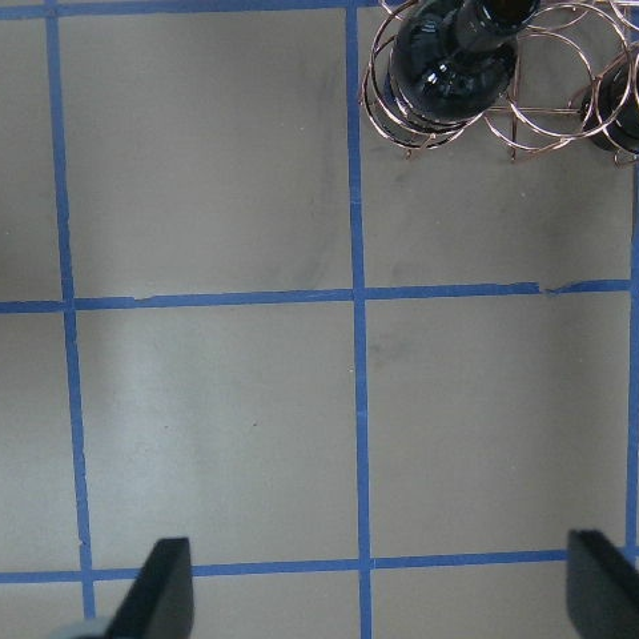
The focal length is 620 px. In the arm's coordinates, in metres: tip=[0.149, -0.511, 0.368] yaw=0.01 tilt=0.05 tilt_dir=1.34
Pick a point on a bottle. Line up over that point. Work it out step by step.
Bottle: at (451, 65)
Where the gripper would land: (339, 370)
Gap right in the image ≈ 0.060 m
Gap up in the image ≈ 0.187 m
Image right, in the arm's axes = (cos(yaw), sin(yaw)) = (cos(0.01), sin(0.01)) = (1.000, 0.010)
Image up, in the arm's axes = (-sin(yaw), cos(yaw)) = (-0.010, 1.000)
Move = gap right * image right + gap up * image up = 0.060 * (1.000, 0.010) + 0.187 * (-0.010, 1.000) = (0.058, 0.188) m
Target = tip + move = (0.149, -0.511) + (0.058, 0.188) = (0.207, -0.323) m
Length of the move = sqrt(0.058^2 + 0.188^2) = 0.197 m
Lined up before the move (within 0.02 m)? 0.197 >= 0.02, so no
